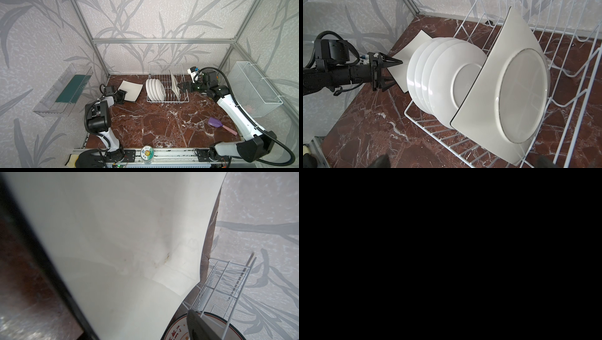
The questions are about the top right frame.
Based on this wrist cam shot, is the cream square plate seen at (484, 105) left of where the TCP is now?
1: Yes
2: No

2

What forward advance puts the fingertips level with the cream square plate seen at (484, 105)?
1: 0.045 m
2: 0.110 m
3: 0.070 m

2

